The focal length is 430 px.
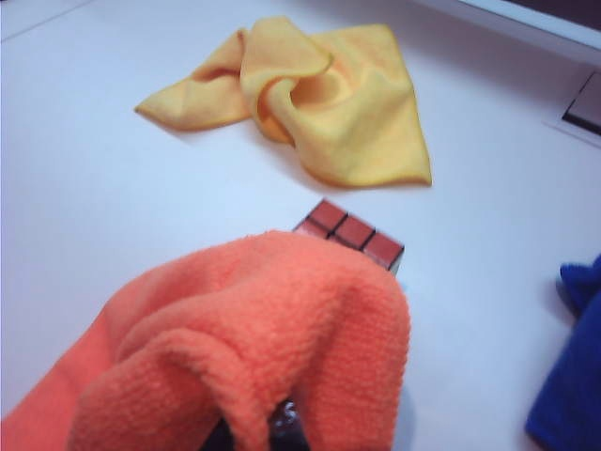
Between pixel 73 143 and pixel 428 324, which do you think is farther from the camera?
pixel 73 143

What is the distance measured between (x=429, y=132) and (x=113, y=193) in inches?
10.49

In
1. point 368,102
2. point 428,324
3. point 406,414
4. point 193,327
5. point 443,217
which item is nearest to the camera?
point 193,327

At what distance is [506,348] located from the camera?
0.262 m

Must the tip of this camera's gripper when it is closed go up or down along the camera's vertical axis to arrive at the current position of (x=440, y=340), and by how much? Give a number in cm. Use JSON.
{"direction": "down", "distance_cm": 3.5}

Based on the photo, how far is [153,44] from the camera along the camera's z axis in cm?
45.3

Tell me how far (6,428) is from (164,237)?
0.144m

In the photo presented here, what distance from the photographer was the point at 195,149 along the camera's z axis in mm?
362

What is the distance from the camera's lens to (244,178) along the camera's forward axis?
13.52 inches

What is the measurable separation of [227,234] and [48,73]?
0.276 meters

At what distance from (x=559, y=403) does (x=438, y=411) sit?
0.062 meters

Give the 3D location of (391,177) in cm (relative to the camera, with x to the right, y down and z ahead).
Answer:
(6.7, -3.7, 33.4)

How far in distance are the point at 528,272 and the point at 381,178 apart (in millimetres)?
122

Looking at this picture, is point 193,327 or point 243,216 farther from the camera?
point 243,216

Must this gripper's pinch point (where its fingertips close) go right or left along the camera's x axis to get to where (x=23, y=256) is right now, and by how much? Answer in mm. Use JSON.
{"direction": "left", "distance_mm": 189}

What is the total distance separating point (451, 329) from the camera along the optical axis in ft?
0.882

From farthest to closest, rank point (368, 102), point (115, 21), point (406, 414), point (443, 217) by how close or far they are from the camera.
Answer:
point (115, 21) → point (368, 102) → point (443, 217) → point (406, 414)

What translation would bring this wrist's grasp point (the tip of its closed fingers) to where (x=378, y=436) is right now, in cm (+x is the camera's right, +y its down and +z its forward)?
(2.8, 1.7, 1.4)

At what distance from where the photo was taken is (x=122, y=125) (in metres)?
0.380

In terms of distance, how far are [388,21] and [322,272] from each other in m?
0.452

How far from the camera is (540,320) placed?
0.892ft

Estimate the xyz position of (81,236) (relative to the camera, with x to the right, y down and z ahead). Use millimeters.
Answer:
(-163, 9, 311)

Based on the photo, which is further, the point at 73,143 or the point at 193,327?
the point at 73,143

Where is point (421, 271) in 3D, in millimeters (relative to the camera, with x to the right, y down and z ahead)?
(79, 32, 293)

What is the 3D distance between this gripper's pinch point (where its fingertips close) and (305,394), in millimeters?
16

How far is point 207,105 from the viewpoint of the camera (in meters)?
0.374

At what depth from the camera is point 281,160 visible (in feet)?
1.163
